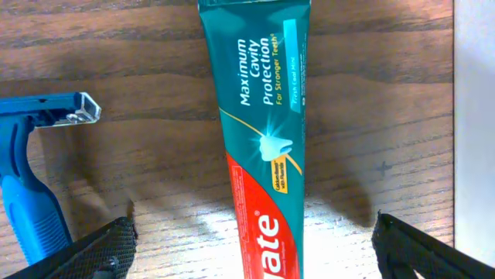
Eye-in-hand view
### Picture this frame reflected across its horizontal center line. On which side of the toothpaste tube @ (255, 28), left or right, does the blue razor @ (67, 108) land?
left

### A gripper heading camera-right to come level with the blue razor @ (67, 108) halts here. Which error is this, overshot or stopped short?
overshot

